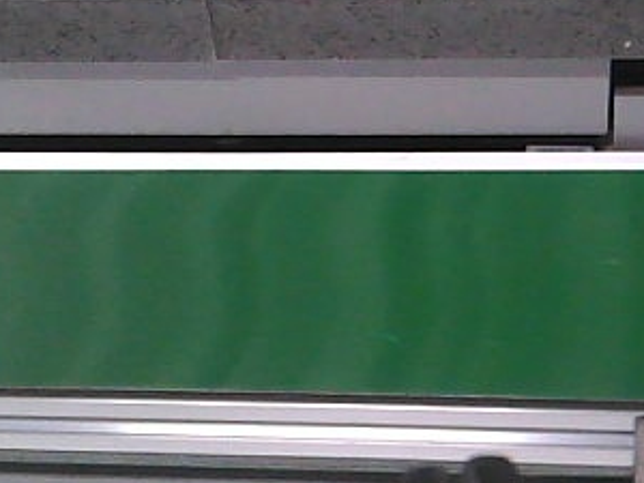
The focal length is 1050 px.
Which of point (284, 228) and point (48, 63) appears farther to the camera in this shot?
point (48, 63)

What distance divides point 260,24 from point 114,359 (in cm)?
29.7

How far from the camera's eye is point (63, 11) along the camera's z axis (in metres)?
0.612

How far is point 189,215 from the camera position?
1.380 feet

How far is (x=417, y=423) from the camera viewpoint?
0.303m

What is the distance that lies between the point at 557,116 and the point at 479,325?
0.971ft

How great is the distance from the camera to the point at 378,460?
31.5 cm

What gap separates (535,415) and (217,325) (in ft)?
0.370

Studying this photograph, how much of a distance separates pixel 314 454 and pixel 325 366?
0.087 ft

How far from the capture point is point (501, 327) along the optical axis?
0.327m

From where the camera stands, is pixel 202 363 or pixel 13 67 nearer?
pixel 202 363

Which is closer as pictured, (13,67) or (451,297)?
(451,297)

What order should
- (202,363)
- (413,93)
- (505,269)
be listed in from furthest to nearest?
(413,93) → (505,269) → (202,363)

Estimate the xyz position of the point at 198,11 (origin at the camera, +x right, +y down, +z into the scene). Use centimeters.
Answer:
(-6.7, -12.6, 59.6)

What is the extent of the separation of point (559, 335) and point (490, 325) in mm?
23

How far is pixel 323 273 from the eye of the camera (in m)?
0.371

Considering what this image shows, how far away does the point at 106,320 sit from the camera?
0.361m

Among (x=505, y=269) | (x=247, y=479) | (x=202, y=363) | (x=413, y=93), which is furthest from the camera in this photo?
(x=413, y=93)

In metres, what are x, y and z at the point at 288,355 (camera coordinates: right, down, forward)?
(-0.010, 0.035, 0.329)

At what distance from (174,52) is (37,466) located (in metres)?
0.282

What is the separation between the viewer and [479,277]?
354mm

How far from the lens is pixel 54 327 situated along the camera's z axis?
36.3 centimetres

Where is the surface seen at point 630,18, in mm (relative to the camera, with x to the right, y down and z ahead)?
(162, -118, 542)
